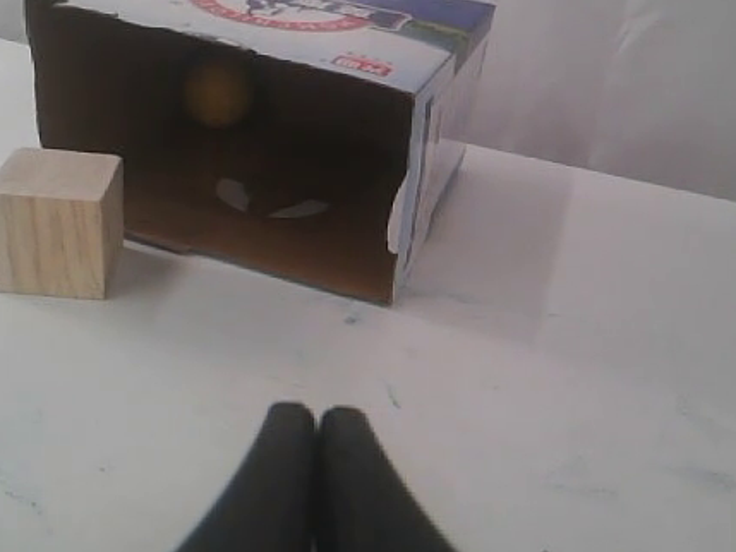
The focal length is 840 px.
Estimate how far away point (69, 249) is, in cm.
45.0
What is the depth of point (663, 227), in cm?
62.1
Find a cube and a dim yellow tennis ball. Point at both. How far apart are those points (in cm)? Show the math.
Cube: pixel (54, 216), depth ≈ 44.0 cm
Dim yellow tennis ball: pixel (210, 88), depth ≈ 64.7 cm
Gap in the image plane ≈ 11.9 cm
Depth gap = 64.7 - 44.0 = 20.7 cm
Total distance = √(gap in the image plane² + depth gap²) = √(11.9² + 20.7²) = 23.9 cm
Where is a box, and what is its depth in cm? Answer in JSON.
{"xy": [316, 191], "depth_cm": 60.1}
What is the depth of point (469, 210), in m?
0.61
